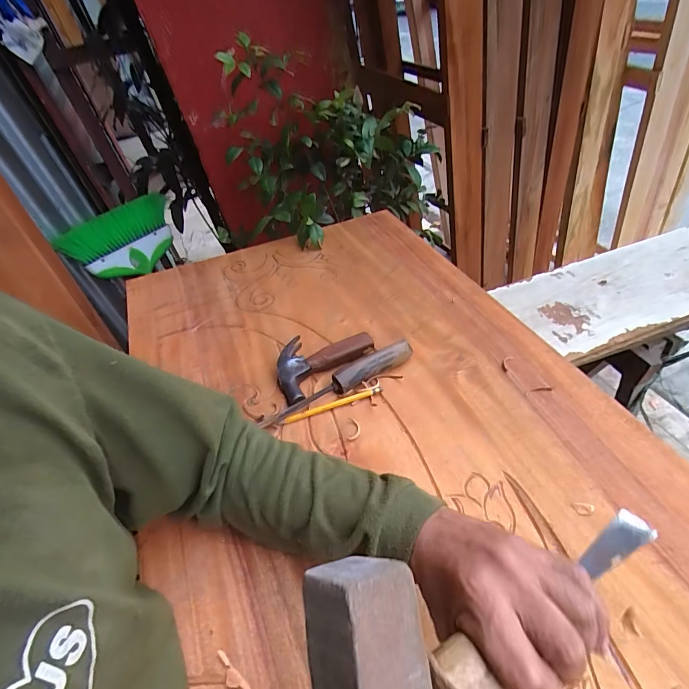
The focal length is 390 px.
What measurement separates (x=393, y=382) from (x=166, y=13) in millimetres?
861

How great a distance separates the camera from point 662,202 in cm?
152.5

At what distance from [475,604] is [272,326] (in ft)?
1.62

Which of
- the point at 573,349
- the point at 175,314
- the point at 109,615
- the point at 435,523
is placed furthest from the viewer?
the point at 175,314

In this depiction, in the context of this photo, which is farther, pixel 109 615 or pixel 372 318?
pixel 372 318

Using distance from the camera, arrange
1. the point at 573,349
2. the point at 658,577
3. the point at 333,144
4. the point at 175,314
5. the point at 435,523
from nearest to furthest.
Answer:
the point at 435,523, the point at 658,577, the point at 573,349, the point at 175,314, the point at 333,144

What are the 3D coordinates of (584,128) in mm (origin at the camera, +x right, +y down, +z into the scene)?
(710, -639, 1150)

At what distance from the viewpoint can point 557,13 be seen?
2.935ft

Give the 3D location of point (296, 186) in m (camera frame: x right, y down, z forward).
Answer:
(-0.109, -0.360, 0.883)

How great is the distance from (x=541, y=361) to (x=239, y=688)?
50.9cm

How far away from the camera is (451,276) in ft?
2.31

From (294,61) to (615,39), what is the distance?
34.03 inches

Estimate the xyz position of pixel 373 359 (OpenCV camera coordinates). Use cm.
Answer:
(4.0, 2.1, 53.5)

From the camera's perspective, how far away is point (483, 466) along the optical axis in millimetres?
454

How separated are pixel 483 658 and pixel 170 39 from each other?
108.3 centimetres

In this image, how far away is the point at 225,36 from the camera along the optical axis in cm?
74.7

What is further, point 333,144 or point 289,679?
point 333,144

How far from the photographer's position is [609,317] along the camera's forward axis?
640 millimetres

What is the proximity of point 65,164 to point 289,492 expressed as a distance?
1.12 metres

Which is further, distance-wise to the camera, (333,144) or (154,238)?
(154,238)

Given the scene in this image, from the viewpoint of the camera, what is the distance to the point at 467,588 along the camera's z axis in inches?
9.46

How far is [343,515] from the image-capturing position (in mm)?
333

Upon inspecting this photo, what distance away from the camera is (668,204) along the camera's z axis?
1.55 metres
